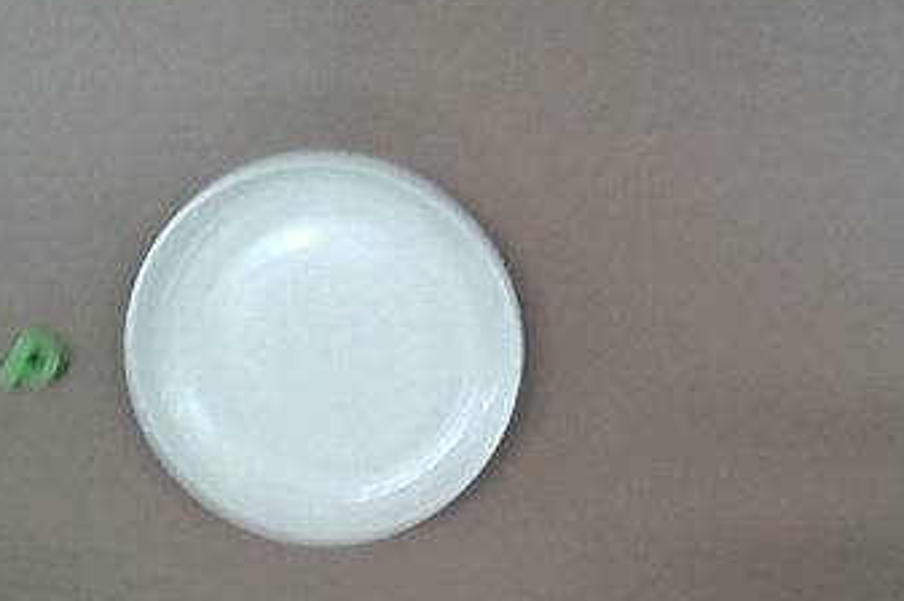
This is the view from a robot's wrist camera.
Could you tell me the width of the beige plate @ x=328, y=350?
0.201 m

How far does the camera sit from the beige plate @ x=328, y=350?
0.547 m

